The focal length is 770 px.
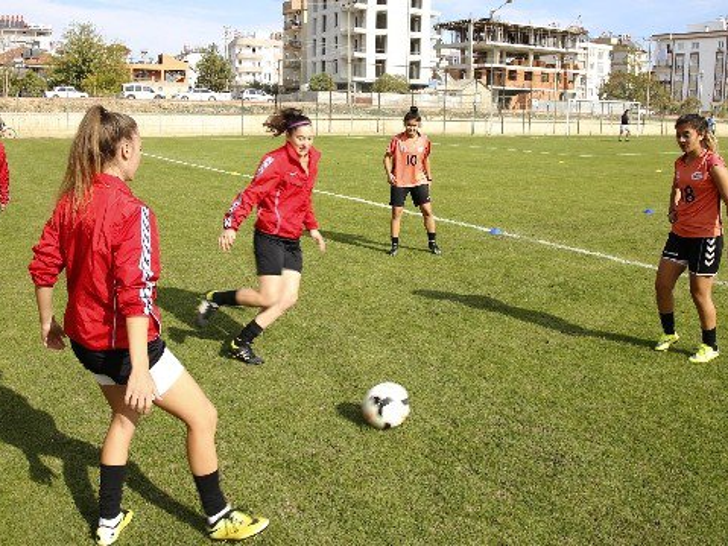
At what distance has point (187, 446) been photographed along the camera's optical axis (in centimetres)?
369

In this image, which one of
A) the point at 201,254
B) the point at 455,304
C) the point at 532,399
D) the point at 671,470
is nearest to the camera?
the point at 671,470

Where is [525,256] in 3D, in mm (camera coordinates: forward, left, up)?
(10952, -2256, 235)

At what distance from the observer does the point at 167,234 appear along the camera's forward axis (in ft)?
40.0

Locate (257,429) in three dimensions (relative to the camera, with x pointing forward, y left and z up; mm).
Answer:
(5100, 704, -1035)

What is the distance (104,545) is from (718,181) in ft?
17.7

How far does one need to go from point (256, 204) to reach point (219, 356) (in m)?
1.34

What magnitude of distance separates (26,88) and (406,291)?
78.0 m

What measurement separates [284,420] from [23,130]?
136ft

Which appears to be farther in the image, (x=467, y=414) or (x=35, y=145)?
(x=35, y=145)

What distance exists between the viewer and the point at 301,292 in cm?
872

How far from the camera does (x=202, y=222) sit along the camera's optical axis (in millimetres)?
13450

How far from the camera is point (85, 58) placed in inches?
2767

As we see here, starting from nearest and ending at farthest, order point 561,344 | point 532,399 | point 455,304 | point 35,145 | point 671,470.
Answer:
point 671,470
point 532,399
point 561,344
point 455,304
point 35,145

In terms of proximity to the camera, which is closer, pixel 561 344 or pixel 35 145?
pixel 561 344

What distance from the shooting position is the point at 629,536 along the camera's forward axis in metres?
3.94

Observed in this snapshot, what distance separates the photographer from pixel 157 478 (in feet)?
14.5

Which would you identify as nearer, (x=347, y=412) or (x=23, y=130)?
(x=347, y=412)

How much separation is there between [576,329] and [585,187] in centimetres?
1334

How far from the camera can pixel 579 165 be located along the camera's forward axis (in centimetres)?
2821

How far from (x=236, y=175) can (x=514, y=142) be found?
26.8 meters

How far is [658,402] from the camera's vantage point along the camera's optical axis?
5.72 meters

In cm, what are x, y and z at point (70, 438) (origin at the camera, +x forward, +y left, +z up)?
(493, 189, -107)
